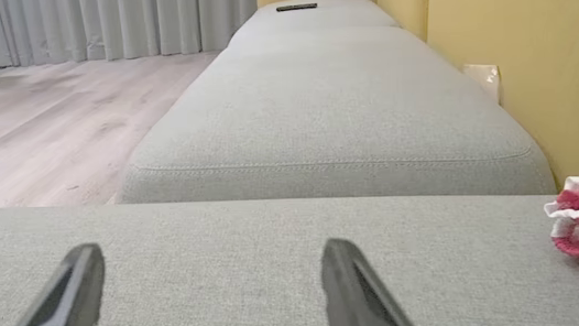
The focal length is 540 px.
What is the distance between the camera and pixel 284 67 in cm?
108.1

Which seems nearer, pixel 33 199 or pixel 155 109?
pixel 33 199

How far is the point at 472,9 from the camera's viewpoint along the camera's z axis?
1176mm

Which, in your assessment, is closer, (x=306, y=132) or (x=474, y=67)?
(x=306, y=132)

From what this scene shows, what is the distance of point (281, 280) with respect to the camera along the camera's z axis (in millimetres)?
340

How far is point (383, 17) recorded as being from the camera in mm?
1904

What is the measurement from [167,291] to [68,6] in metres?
3.98

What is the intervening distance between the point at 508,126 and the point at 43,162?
60.18 inches

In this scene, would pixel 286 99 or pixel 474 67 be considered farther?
pixel 474 67

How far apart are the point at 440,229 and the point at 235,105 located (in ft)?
1.66

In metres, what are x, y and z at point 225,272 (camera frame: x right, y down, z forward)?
(-0.042, 0.072, 0.349)

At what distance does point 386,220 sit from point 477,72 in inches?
28.11

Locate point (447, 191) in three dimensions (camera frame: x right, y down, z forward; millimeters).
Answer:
(185, 35, 683)

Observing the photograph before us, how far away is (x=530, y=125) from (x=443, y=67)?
0.27 metres

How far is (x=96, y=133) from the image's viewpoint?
207.2 cm

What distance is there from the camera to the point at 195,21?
3.84 m

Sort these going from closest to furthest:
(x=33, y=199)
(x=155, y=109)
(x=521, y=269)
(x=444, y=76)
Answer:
1. (x=521, y=269)
2. (x=444, y=76)
3. (x=33, y=199)
4. (x=155, y=109)

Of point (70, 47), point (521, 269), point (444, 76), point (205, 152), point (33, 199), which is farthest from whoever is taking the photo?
point (70, 47)

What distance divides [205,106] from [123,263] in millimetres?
537

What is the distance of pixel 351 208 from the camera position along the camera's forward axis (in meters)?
0.46

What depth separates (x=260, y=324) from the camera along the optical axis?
298 mm

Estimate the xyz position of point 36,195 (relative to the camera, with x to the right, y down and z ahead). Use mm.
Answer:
(-744, 92, 1515)

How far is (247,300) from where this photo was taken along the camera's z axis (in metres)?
0.32
